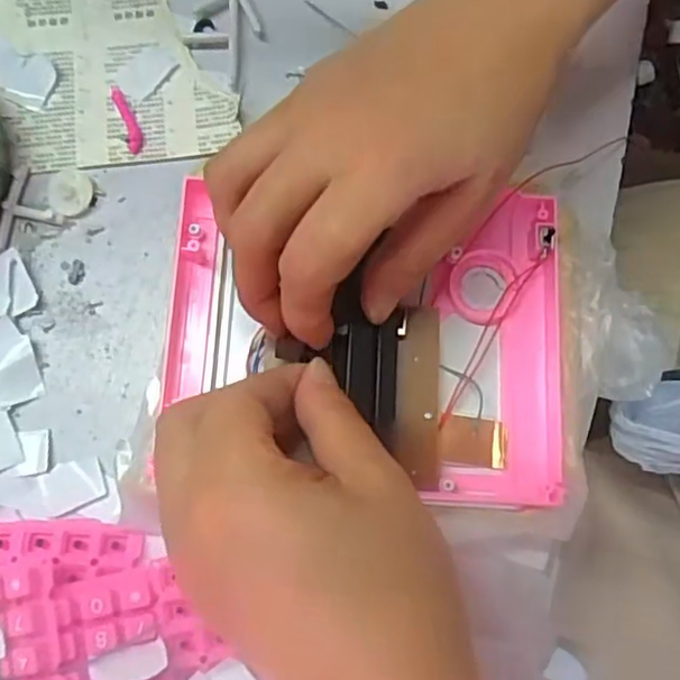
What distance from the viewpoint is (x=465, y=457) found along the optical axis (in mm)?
289

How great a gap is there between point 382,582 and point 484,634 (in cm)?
14.6

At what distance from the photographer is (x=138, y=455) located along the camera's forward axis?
0.955 feet

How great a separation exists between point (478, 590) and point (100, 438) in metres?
0.183

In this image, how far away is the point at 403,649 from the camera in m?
0.180

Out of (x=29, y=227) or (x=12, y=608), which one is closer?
(x=12, y=608)

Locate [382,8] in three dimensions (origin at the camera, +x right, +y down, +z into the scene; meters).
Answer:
(0.022, -0.176, 0.370)

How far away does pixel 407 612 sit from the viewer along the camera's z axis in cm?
18.5

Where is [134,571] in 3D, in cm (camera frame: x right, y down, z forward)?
(-8.7, 9.8, 29.4)

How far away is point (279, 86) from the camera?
1.187 feet

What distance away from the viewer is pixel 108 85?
35.7 centimetres

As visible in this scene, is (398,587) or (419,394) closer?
(398,587)

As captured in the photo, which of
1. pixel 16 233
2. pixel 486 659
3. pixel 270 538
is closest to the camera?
pixel 270 538

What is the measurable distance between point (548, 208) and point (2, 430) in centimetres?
26.2

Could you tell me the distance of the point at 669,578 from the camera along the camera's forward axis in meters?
0.355

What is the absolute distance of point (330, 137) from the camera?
0.715ft

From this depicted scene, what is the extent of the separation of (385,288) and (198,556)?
0.112 metres

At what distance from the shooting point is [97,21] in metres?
0.365

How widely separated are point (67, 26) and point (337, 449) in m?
0.284

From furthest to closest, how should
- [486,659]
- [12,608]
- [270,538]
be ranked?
[486,659] → [12,608] → [270,538]

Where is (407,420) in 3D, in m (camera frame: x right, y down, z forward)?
(0.028, 0.033, 0.283)

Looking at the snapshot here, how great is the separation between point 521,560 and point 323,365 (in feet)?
0.441

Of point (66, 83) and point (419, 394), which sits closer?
point (419, 394)
